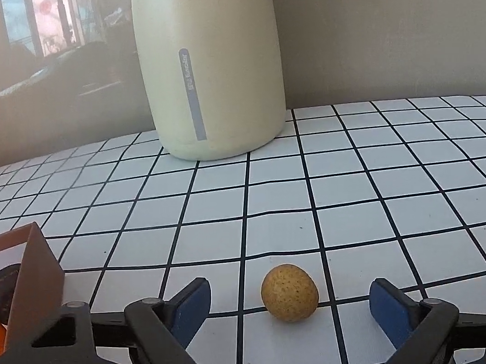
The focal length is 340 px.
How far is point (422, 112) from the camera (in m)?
0.352
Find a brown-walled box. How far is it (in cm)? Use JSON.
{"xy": [36, 280], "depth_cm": 14.9}
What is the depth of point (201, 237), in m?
0.219
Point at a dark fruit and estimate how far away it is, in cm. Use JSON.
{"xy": [3, 292], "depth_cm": 13.3}
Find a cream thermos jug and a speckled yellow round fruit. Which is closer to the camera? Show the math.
Cream thermos jug: at (208, 37), depth ≈ 24.0 cm
Speckled yellow round fruit: at (289, 292), depth ≈ 14.8 cm
Depths: 14.8 < 24.0
Closer to the camera: speckled yellow round fruit
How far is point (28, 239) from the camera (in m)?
0.154
